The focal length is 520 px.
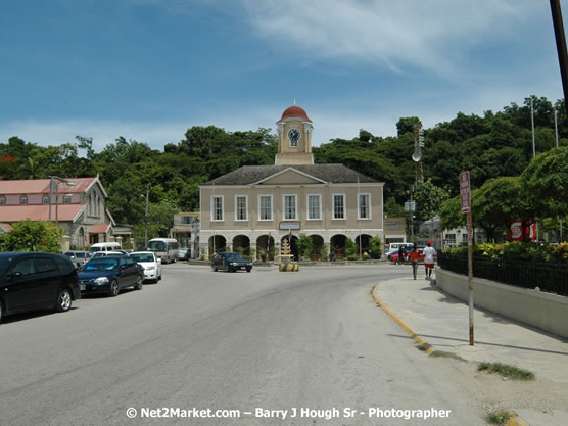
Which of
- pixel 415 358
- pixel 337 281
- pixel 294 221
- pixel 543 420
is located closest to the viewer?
pixel 543 420

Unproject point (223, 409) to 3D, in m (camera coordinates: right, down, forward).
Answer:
(-0.68, 2.20, 5.81)

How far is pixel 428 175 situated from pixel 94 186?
4573 cm

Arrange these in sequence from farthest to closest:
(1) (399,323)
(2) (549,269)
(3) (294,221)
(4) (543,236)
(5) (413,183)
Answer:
(5) (413,183), (4) (543,236), (3) (294,221), (1) (399,323), (2) (549,269)

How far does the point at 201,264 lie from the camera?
1896 inches

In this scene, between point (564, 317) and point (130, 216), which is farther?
point (130, 216)

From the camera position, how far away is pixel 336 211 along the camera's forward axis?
164 ft

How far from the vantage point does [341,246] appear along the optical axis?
168 feet

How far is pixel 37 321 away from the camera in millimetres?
13154

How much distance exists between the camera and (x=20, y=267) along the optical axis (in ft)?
43.7

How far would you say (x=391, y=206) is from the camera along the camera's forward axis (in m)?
69.9

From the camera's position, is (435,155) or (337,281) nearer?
(337,281)

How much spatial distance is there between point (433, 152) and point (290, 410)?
250ft

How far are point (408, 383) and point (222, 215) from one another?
147ft

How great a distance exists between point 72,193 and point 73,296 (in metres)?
46.2

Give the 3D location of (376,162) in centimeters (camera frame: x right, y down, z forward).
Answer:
(1311, -710, 7386)

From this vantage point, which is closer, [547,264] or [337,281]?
[547,264]

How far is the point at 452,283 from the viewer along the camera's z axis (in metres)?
18.4

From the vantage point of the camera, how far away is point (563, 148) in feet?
36.5

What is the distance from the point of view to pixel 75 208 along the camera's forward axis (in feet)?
185

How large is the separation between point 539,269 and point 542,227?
111 ft

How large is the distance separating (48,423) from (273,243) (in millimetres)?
45187

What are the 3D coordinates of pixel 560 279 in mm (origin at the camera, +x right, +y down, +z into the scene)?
(5329, 1281, 10099)
